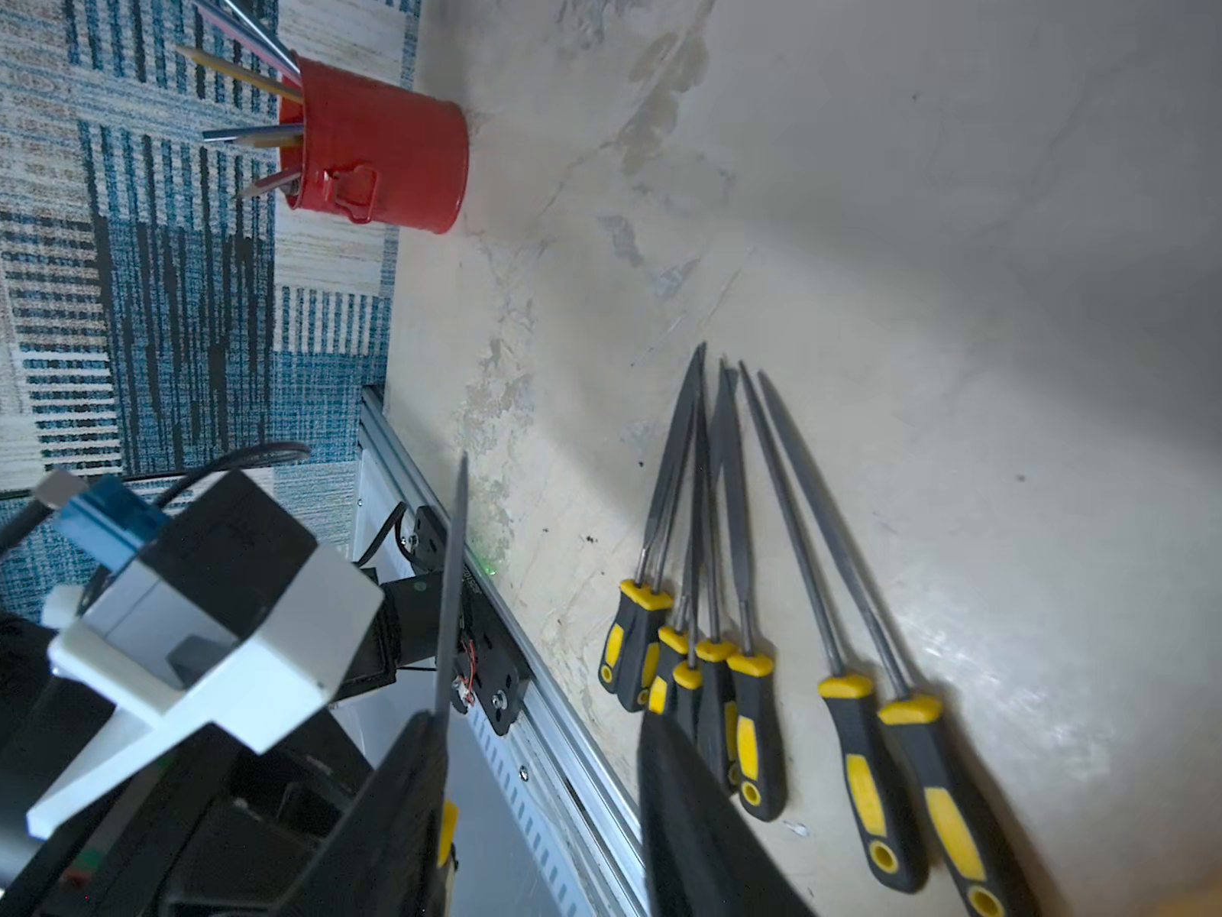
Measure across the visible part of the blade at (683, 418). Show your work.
Real size ≈ 9.7 cm
Edges: (652, 543), (702, 343)
Apparent size = √((702 - 652)² + (543 - 343)²) = 206 px
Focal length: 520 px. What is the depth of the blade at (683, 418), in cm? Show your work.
Distance = focal length · real size / apparent size = 520 · 9.7 / 206 = 24.5 cm
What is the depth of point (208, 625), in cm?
9.5
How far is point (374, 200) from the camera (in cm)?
37.5
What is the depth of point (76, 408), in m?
0.506
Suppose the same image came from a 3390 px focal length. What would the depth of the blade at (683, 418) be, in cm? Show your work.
Distance = focal length · real size / apparent size = 3390 · 9.7 / 206 = 159.6 cm
